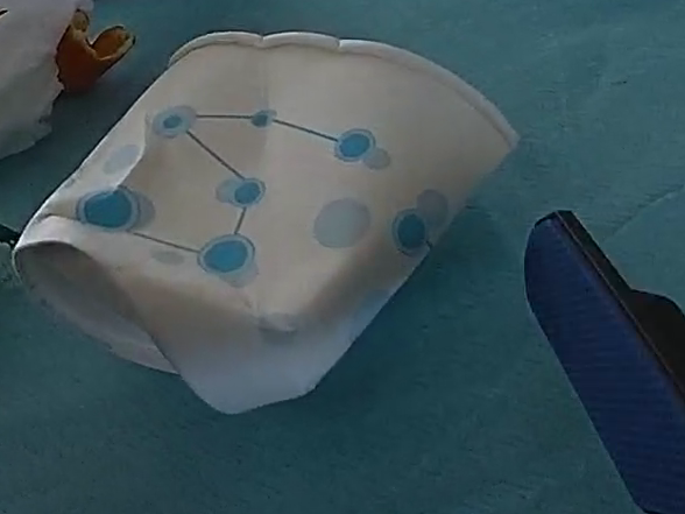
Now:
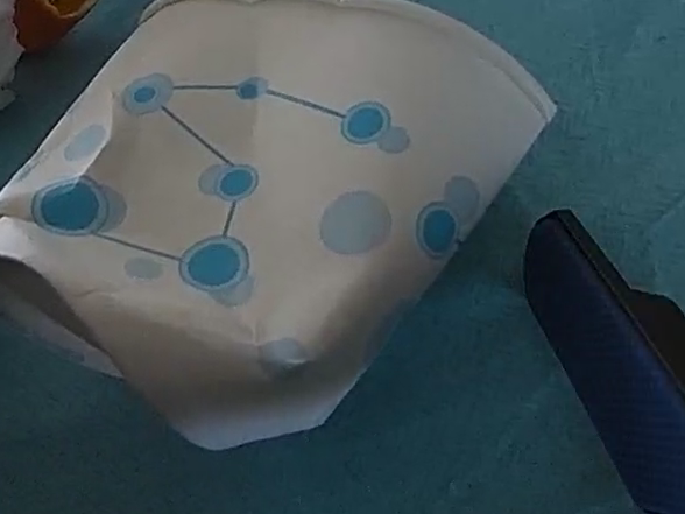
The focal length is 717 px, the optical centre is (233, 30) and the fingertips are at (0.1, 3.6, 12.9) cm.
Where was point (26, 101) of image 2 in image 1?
[60, 134]
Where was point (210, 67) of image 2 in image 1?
[228, 100]
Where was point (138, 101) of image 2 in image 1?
[166, 127]
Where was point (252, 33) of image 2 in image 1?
[264, 73]
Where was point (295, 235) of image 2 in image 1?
[292, 233]
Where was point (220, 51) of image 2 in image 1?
[237, 88]
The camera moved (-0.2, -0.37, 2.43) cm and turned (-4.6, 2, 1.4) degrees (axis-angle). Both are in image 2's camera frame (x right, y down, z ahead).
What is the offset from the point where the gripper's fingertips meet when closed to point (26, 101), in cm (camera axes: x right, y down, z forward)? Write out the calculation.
In image 1: (60, 134)
Lens distortion: small
Without the rotation = (60, 134) rotated by (4.6, -2, -1.4) degrees = (37, 81)
Disparity in y = 81 - 101 = -20 px
Pixels from centre = 81 - 30 = 51 px
Depth = (focal length * move down - pixels from centre * move ahead) / disparity = (717 * (-0.37) - 51 * 2.43) / (-20) = (-265.29 - 123.93) / (-20) = -389.22 / (-20) = 19.5 cm
Right of the camera ≈ -5.8 cm
Down from the camera ≈ 2.0 cm
From the fingertips = (right, down, depth) - fingertips = (-5.8, 2.0, 19.5) - (0.1, 3.6, 12.9) = (-5.9, -1.6, 6.6) cm
Between the fingers? no
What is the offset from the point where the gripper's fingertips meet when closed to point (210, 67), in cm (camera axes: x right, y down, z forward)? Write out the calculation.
In image 1: (228, 100)
Lens distortion: small
Without the rotation = (228, 100) rotated by (4.6, -2, -1.4) degrees = (204, 43)
Disparity in y = 43 - 67 = -24 px
Pixels from centre = 43 - 30 = 13 px
Depth = (focal length * move down - pixels from centre * move ahead) / disparity = (717 * (-0.37) - 13 * 2.43) / (-24) = (-265.29 - 31.59) / (-24) = -296.88 / (-24) = 12.4 cm
Right of the camera = (x - centre x) * depth / focal length = (210 - 233) * 12.4 / 717 = -0.4 cm
Down from the camera = (y - centre y) * depth / focal length = (67 - 30) * 12.4 / 717 = 0.6 cm
From the fingertips = (right, down, depth) - fingertips = (-0.4, 0.6, 12.4) - (0.1, 3.6, 12.9) = (-0.5, -3.0, -0.5) cm
Between the fingers? no
